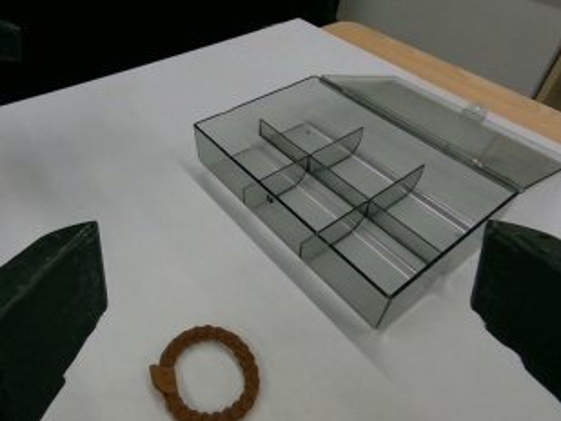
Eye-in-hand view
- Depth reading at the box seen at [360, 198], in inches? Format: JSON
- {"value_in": 10.8}
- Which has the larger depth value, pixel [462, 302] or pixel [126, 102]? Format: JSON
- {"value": "pixel [126, 102]"}
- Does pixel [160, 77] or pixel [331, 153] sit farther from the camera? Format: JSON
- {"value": "pixel [160, 77]"}
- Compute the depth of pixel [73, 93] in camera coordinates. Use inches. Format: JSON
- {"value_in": 15.4}
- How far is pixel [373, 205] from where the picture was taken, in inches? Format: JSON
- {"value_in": 10.4}
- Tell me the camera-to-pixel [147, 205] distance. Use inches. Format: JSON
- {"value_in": 11.3}
